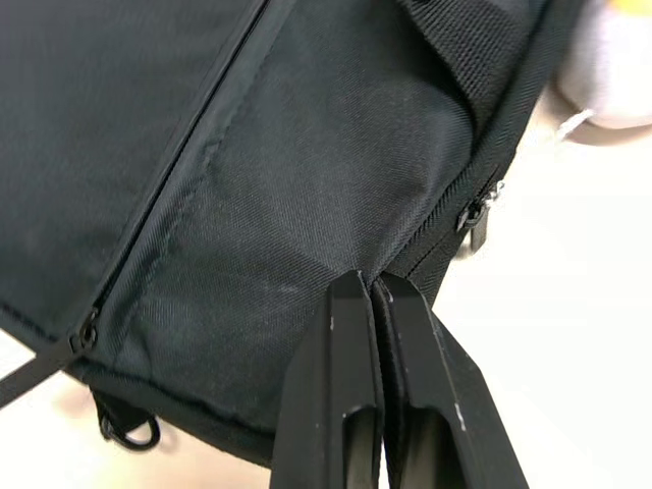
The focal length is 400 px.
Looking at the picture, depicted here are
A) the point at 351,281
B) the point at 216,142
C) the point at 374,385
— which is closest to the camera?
the point at 374,385

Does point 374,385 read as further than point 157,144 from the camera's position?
No

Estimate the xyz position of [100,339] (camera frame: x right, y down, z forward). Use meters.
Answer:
(-0.065, 0.028, 0.116)

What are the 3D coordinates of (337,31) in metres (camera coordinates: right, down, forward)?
(0.004, -0.069, 0.130)

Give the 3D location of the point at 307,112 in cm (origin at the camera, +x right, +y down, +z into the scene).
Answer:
(-0.6, -4.0, 12.4)

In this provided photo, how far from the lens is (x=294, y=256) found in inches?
4.29

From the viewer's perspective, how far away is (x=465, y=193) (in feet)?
0.352

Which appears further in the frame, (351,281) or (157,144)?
(157,144)

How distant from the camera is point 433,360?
0.210 ft

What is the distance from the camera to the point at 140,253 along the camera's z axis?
11.8 centimetres

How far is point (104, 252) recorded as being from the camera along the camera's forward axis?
126 millimetres

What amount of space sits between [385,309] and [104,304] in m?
0.088

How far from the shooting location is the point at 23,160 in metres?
0.149

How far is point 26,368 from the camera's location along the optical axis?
0.116 metres

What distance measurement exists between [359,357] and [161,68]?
13.4 cm

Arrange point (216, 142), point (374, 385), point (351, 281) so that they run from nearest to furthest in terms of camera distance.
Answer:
point (374, 385) < point (351, 281) < point (216, 142)

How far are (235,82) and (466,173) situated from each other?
80mm

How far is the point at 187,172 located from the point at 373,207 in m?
0.059

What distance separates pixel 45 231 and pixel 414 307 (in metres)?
0.128

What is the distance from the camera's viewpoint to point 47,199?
140 millimetres

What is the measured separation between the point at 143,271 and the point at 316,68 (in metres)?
0.083

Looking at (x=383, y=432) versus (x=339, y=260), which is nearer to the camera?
(x=383, y=432)

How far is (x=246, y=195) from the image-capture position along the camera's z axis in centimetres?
11.8
